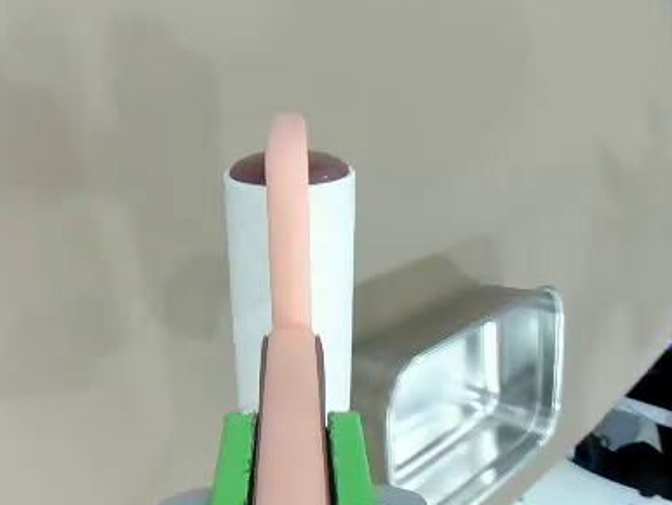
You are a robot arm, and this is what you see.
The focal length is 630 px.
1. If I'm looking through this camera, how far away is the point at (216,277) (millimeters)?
300 millimeters.
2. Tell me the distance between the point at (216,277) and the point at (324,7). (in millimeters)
156 millimeters.
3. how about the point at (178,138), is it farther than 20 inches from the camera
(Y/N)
N.
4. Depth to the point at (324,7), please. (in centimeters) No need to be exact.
33 centimeters.
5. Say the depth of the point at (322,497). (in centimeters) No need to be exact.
12 centimeters.
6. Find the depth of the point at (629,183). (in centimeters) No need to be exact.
63 centimeters.
